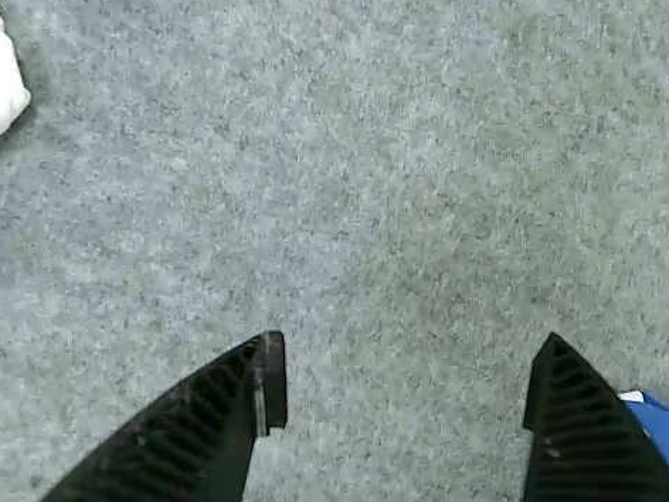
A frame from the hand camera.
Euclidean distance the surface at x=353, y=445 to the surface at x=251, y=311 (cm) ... 5.8
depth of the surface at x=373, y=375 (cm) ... 22.6
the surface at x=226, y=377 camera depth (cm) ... 11.6
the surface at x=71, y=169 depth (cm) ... 20.7
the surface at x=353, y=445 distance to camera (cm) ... 22.3
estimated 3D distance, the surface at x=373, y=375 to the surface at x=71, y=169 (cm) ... 12.3
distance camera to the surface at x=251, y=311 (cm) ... 21.8
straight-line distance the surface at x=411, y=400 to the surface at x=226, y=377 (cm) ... 12.6
